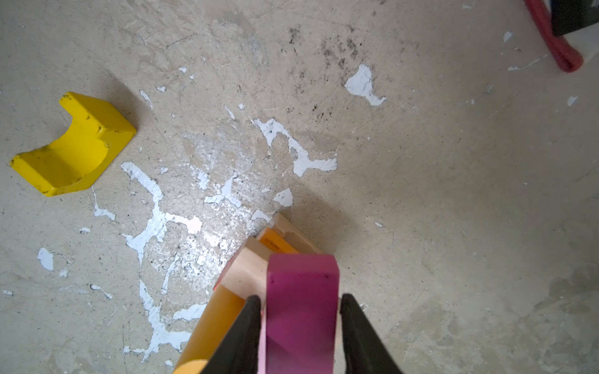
Question: Depth check: which is nearer the camera, the surface at (59,212) or the magenta block at (301,311)?
Answer: When the surface at (59,212) and the magenta block at (301,311) are compared by distance to the camera, the closer is the magenta block at (301,311).

Question: Depth check: which is nearer the camera, the surface at (361,20) or the surface at (550,207)?
Answer: When the surface at (361,20) and the surface at (550,207) are compared by distance to the camera, the closer is the surface at (361,20).

Question: What's the distance to the surface at (125,183) from the camera position in cm?
Answer: The surface at (125,183) lies at roughly 16.5 cm from the camera.

Question: How far back from the lens is the surface at (92,74) in cm?
Answer: From the lens, the surface at (92,74) is about 15.2 cm away.

Question: distance from the surface at (125,183) to the magenta block at (301,311) in cm?
Answer: The 3D distance between the surface at (125,183) and the magenta block at (301,311) comes to 16.0 cm.

Question: depth of the surface at (204,242)
Measure in cm.
Answer: The surface at (204,242) has a depth from the camera of 17.5 cm.

Question: What's the range from the camera to the surface at (345,41) in cm?
Answer: Relative to the camera, the surface at (345,41) sits at a depth of 15.5 cm.

Question: Report the point-to-point distance between the surface at (59,212) and the surface at (204,242). Measure in cm.
Answer: The Euclidean distance from the surface at (59,212) to the surface at (204,242) measures 11.0 cm.

